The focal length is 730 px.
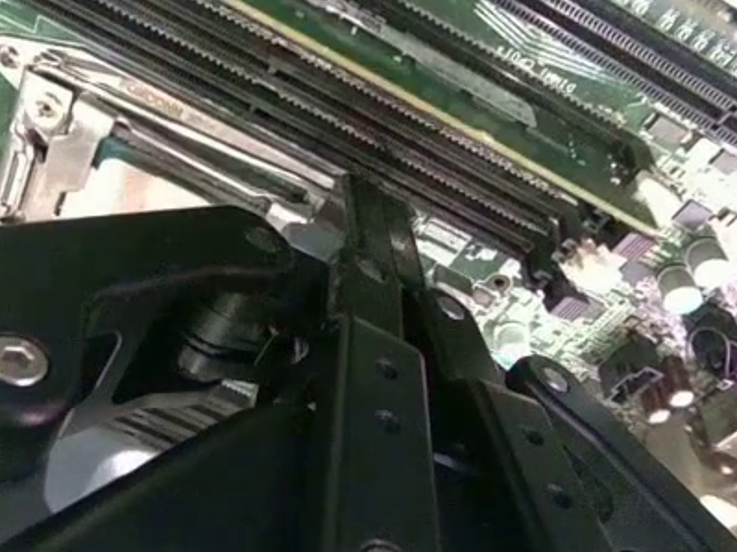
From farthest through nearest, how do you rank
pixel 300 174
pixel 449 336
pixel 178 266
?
1. pixel 300 174
2. pixel 449 336
3. pixel 178 266

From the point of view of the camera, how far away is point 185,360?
0.11 metres

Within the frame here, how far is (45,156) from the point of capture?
0.17 m

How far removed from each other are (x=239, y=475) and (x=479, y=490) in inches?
1.29

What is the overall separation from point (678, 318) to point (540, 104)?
0.07m

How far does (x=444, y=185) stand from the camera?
0.17 metres

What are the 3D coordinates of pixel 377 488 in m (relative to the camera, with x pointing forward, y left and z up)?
(0.075, -0.001, -0.021)

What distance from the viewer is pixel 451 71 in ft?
0.44

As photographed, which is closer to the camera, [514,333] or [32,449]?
[32,449]

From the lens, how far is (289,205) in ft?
0.57

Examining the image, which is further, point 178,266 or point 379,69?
point 379,69

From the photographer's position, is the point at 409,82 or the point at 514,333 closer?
the point at 409,82

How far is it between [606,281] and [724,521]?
7.8cm

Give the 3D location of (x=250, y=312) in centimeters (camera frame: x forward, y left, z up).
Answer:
(11.3, 1.8, -0.6)

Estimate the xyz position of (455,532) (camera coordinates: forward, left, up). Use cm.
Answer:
(8.6, -1.0, -3.0)

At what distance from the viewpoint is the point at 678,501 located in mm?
107

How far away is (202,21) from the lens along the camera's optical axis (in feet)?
0.48

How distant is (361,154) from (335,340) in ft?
0.24

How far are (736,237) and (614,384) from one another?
4.6 centimetres

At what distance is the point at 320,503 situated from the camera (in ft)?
0.23

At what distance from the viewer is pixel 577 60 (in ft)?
0.49

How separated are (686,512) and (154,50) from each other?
0.420ft

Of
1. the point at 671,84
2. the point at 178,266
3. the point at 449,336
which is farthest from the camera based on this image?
the point at 671,84
